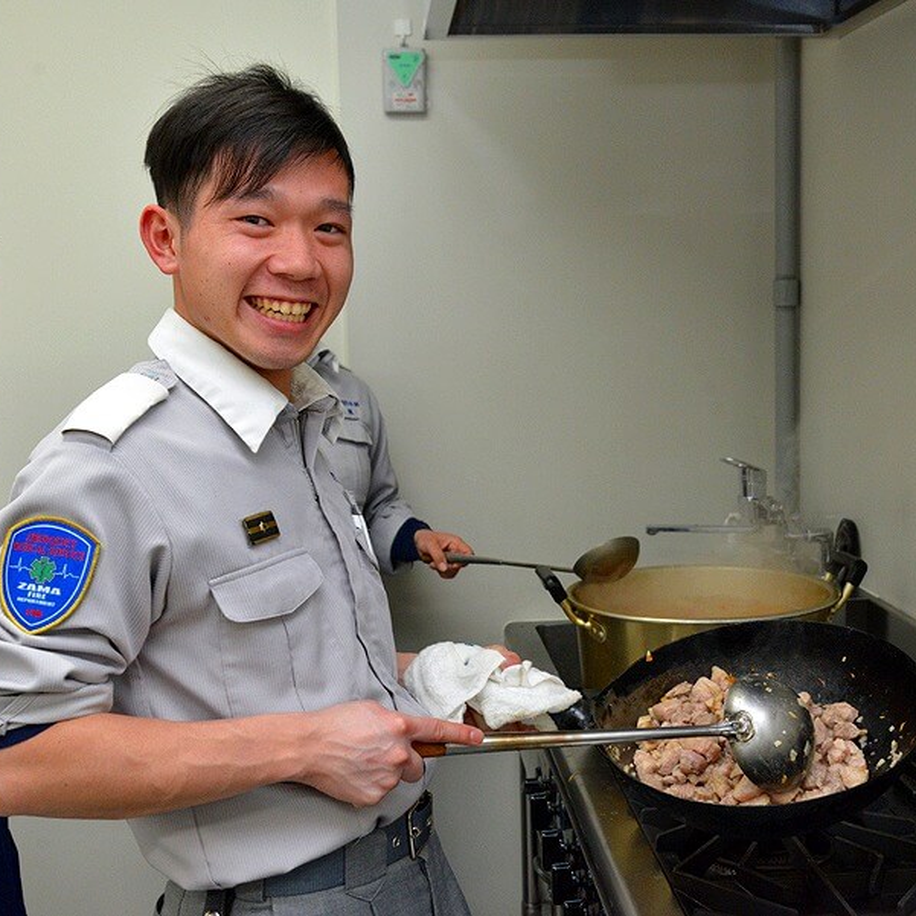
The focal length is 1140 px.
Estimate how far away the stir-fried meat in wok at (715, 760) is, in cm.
121.1
